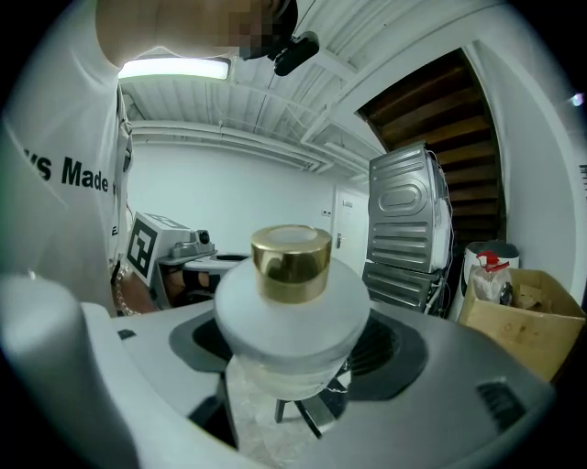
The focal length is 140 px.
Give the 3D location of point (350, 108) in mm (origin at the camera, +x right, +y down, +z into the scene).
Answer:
(568, -1256, 1065)

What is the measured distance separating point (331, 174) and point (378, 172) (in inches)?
68.66

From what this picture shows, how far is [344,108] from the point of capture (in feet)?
3.546

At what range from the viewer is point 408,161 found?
0.708 metres

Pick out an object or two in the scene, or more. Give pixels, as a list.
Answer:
- gold cap (292,260)
- bottle (292,311)

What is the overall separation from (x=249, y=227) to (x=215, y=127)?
4.601 ft

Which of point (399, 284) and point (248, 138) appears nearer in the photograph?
point (399, 284)

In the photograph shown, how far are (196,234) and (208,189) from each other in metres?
1.991

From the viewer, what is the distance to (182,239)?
142 mm

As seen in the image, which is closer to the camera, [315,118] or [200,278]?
[200,278]

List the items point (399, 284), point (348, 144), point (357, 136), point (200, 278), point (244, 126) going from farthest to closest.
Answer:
point (348, 144)
point (244, 126)
point (357, 136)
point (399, 284)
point (200, 278)

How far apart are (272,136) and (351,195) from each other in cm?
190.3

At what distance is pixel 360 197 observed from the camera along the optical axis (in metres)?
2.871

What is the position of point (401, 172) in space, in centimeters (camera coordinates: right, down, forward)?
(72.4, -40.9, 76.4)

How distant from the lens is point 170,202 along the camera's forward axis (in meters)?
1.506

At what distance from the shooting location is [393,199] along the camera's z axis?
0.829 metres

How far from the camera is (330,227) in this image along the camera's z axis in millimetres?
2576

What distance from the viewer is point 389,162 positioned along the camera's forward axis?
2.752ft
